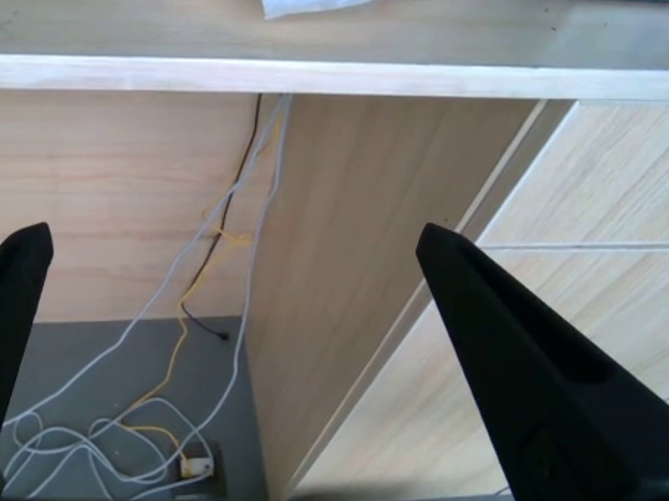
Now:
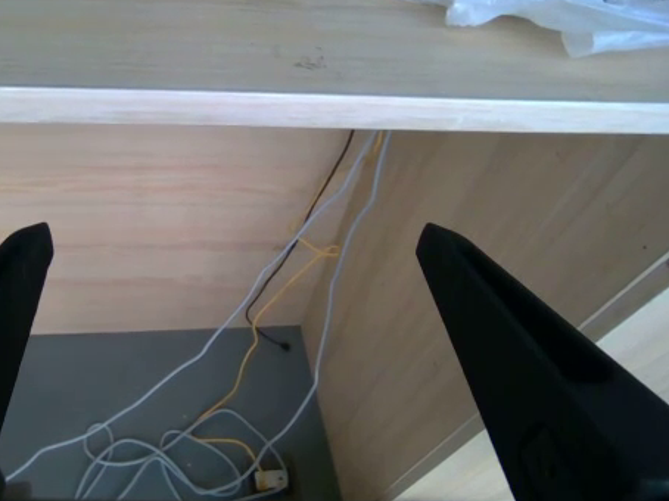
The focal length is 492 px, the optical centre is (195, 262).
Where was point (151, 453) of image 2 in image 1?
[78, 440]
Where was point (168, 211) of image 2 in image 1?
[87, 200]
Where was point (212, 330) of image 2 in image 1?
[151, 321]
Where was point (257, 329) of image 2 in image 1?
[189, 319]
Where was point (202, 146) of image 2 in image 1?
[110, 134]
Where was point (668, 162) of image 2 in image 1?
[458, 135]
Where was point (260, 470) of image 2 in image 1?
[184, 458]
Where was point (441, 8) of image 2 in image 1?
out of view
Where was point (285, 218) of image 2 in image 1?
[205, 207]
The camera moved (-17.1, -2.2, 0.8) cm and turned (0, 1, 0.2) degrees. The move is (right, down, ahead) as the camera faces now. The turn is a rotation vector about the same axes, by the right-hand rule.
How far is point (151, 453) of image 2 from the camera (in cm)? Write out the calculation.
Same point in image 1: (78, 440)
Lens distortion: small
With the camera's turn undone = (78, 440) rotated by (0, -1, -0.2) degrees = (70, 441)
Parallax in x = 70 - 151 = -81 px
Pixels from centre = 70 - 195 = -125 px
Depth = (focal length * move right - pixels from centre * move ahead) / parallax = (492 * (-17.1) - (-125) * 0.8) / (-81) = (-8413.2 - (-100)) / (-81) = -8313.2 / (-81) = 102.6 cm
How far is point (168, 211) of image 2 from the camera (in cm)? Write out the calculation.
Same point in image 1: (87, 200)
Lens distortion: small
With the camera's turn undone = (87, 200) rotated by (0, -1, -0.2) degrees = (78, 200)
Parallax in x = 78 - 168 = -90 px
Pixels from centre = 78 - 195 = -117 px
Depth = (focal length * move right - pixels from centre * move ahead) / parallax = (492 * (-17.1) - (-117) * 0.8) / (-90) = (-8413.2 - (-93.6)) / (-90) = -8319.6 / (-90) = 92.4 cm
